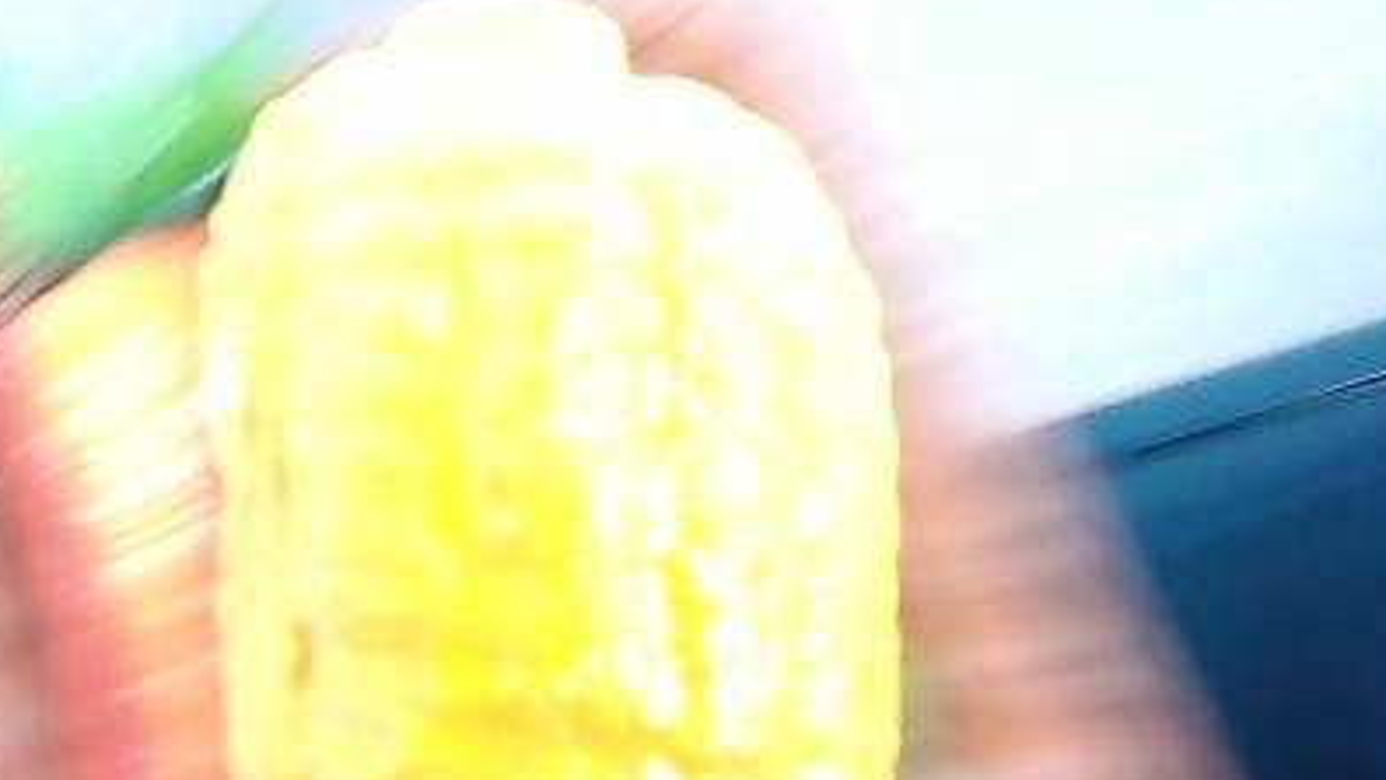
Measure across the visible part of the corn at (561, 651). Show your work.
Real size ≈ 4.1 cm
Edge pixels: (225, 665), (897, 638)
Size in pixels = √((897 - 225)² + (665 - 638)²) = 673 px
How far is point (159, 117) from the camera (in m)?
0.30
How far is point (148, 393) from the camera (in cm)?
28.8
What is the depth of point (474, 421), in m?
0.09
